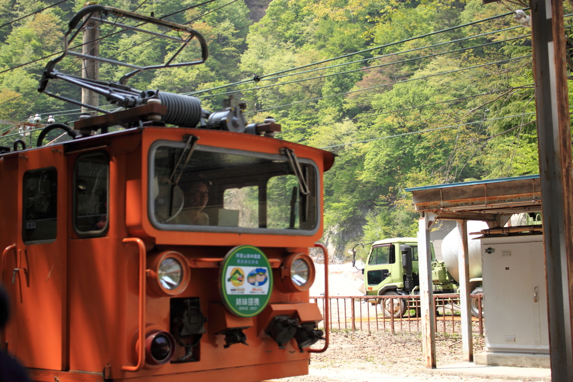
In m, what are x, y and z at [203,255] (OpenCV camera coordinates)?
(-0.63, 0.49, 4.66)

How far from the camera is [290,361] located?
510cm

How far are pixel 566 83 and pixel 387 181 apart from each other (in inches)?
1876

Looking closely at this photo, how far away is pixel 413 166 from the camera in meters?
51.8

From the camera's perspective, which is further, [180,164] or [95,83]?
[95,83]

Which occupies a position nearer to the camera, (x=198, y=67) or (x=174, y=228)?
(x=174, y=228)

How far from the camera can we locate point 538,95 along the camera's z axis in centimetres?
644

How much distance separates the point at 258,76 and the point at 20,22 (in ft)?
196

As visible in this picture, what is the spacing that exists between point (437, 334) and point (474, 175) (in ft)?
112

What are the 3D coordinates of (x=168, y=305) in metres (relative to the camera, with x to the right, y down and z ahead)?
(-0.83, 0.81, 4.36)

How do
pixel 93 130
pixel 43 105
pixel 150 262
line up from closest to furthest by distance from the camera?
1. pixel 150 262
2. pixel 93 130
3. pixel 43 105

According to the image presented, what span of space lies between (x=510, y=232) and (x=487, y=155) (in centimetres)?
2959

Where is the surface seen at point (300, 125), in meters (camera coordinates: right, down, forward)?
(1.29, -6.20, 57.81)

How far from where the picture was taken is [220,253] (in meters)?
4.79

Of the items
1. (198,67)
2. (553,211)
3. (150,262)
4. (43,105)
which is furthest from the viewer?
(198,67)

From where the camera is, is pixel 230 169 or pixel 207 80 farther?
pixel 207 80

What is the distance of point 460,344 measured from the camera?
13.9 metres

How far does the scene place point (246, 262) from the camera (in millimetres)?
4625

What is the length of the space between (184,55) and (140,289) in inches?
2466

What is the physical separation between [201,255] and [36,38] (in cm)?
6072

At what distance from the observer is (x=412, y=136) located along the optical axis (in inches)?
2020

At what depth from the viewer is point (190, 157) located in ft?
14.9

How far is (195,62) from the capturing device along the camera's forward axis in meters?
5.57
